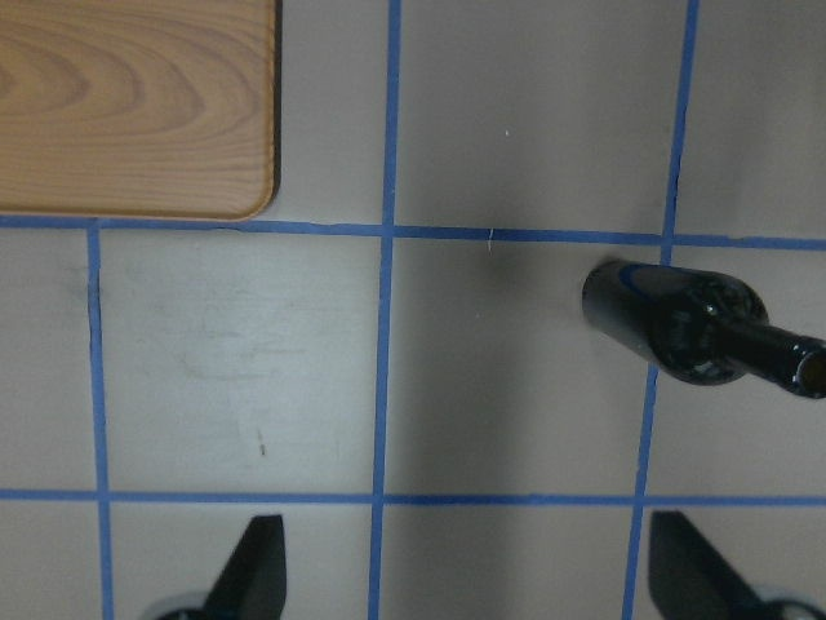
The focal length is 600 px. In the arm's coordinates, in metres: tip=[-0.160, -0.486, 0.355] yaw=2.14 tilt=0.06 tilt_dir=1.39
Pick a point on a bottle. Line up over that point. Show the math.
Bottle: at (698, 323)
Going straight down, the gripper lands at: (412, 318)
Offset right in the picture ≈ 0.163 m
Offset up in the picture ≈ 0.021 m
Picture right, in the arm's axes = (cos(yaw), sin(yaw)) = (cos(2.14), sin(2.14)) = (-0.539, 0.842)
Picture up, in the arm's axes = (-sin(yaw), cos(yaw)) = (-0.842, -0.539)
Move = offset right × picture right + offset up × picture up = 0.163 × (-0.539, 0.842) + 0.021 × (-0.842, -0.539) = (-0.106, 0.126) m
Target = tip + move = (-0.160, -0.486) + (-0.106, 0.126) = (-0.266, -0.360) m
Distance to move = √((-0.106)² + 0.126²) = 0.165 m
Lined up to begin with (within 0.02 m)? 0.165 ≥ 0.02, so no
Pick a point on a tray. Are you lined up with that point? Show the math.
Tray: at (138, 103)
Going straight down, the gripper lands at: (412, 318)
Offset right in the picture ≈ -0.215 m
Offset up in the picture ≈ 0.178 m
Picture right, in the arm's axes = (cos(yaw), sin(yaw)) = (cos(2.14), sin(2.14)) = (-0.539, 0.842)
Picture up, in the arm's axes = (-sin(yaw), cos(yaw)) = (-0.842, -0.539)
Move = offset right × picture right + offset up × picture up = -0.215 × (-0.539, 0.842) + 0.178 × (-0.842, -0.539) = (-0.034, -0.277) m
Target = tip + move = (-0.160, -0.486) + (-0.034, -0.277) = (-0.194, -0.763) m
Distance to move = √((-0.034)² + (-0.277)²) = 0.279 m
Lined up (within 0.02 m)? 0.279 ≥ 0.02, so no
